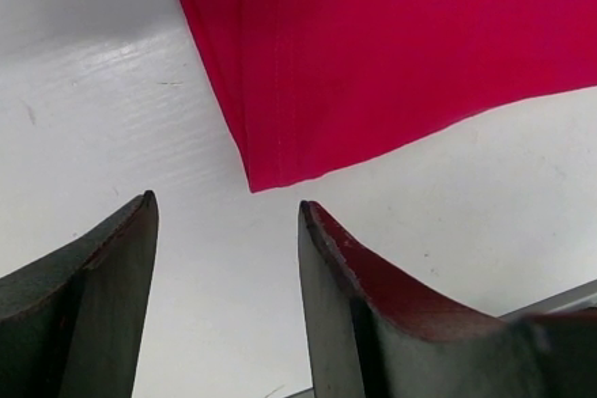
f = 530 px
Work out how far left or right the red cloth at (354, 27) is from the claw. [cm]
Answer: 4.7 centimetres right.
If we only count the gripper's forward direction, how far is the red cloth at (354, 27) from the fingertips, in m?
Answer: Roughly 0.089 metres ahead of the tips.
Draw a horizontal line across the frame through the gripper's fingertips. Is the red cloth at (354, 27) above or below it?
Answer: In the frame, the red cloth at (354, 27) is above the gripper's fingertips.
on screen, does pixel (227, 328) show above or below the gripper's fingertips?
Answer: Pixel (227, 328) appears below the gripper's fingertips in the image.
